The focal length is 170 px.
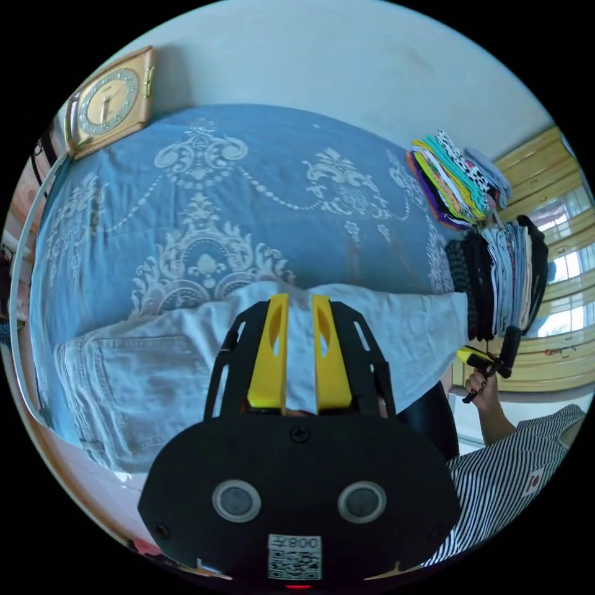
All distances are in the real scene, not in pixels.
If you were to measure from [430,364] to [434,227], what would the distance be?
0.585 meters

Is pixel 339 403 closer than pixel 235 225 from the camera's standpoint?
Yes

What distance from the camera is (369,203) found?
46.2 cm

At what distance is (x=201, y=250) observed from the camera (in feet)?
0.961

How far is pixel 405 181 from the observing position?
22.71 inches

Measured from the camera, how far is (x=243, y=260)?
1.044ft

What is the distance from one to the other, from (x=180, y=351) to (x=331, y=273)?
1.080 feet

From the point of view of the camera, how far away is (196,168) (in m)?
0.301

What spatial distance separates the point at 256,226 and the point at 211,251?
0.348 feet

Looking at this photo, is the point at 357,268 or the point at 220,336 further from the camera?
the point at 357,268

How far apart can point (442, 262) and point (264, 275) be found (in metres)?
0.703

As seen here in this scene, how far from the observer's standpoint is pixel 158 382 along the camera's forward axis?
0.685 ft

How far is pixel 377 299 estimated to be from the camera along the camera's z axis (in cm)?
38.2

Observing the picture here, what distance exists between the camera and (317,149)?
42.9 cm

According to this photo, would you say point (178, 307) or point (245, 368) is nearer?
point (245, 368)

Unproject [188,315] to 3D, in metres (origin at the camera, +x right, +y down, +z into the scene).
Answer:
(-0.188, 0.018, 0.255)

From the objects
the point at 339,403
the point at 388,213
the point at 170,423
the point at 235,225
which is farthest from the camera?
the point at 388,213

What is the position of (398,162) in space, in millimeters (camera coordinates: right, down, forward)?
(486, -700, 604)

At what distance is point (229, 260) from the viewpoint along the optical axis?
309mm

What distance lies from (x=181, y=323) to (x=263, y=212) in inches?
10.90

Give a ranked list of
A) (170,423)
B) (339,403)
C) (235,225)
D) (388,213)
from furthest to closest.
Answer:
(388,213)
(235,225)
(170,423)
(339,403)

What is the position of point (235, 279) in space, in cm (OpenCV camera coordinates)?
(-12.1, -4.6, 30.9)

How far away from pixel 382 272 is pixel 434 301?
239 millimetres
